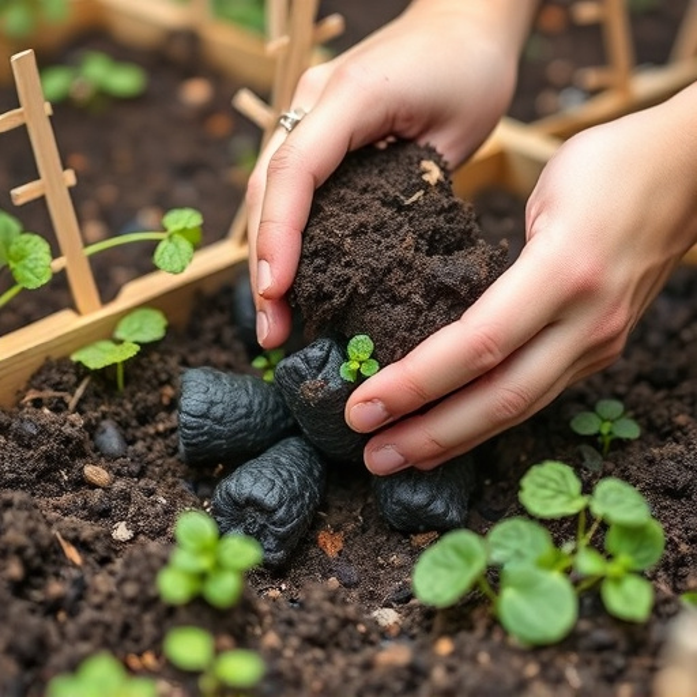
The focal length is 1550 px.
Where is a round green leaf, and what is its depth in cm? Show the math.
Location: (537, 605)
Edge pixels: (503, 573), (568, 632)
Size in pixels = √((568 - 503)² + (632 - 573)²) = 88 px
Real size ≈ 3.0 cm
Depth = focal length × real size / size in pixels = 1550 × 3.0 / 88 = 52.8 cm
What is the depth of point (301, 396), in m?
0.628
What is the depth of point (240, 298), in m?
0.715
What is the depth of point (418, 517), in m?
0.631
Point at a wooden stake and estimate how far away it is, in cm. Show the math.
Location: (55, 181)
Edge pixels: (19, 53), (87, 312)
Size in pixels = √((87 - 19)² + (312 - 53)²) = 268 px
Real size ≈ 11.5 cm
Depth = focal length × real size / size in pixels = 1550 × 11.5 / 268 = 66.5 cm
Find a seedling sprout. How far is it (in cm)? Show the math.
Location: (546, 564)
Edge pixels: (415, 586), (660, 534)
Size in pixels = √((660 - 415)² + (586 - 534)²) = 250 px
Real size ≈ 8.8 cm
Depth = focal length × real size / size in pixels = 1550 × 8.8 / 250 = 54.6 cm
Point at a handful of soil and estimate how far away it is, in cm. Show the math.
Location: (390, 251)
Edge pixels: (346, 338), (436, 153)
Size in pixels = √((436 - 346)² + (338 - 153)²) = 206 px
Real size ≈ 8.4 cm
Depth = focal length × real size / size in pixels = 1550 × 8.4 / 206 = 63.2 cm
